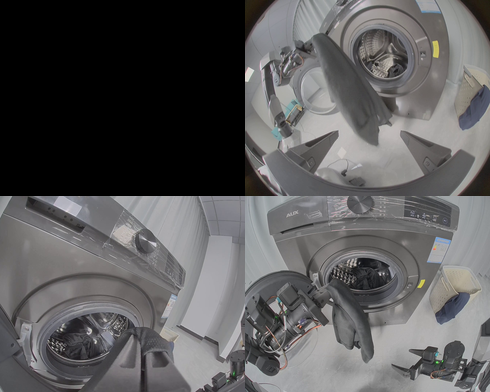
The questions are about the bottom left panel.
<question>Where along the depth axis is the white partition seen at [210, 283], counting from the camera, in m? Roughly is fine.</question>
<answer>Roughly 1.75 m from the viewpoint.</answer>
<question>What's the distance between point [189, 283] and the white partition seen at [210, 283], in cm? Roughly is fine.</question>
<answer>My estimate is 77 cm.</answer>
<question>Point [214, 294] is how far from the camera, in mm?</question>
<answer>1656 mm from the camera.</answer>
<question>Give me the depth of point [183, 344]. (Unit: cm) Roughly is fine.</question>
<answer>Its depth is about 138 cm.</answer>
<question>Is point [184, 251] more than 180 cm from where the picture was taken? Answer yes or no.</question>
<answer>No.</answer>
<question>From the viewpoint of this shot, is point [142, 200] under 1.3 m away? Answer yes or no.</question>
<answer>Yes.</answer>
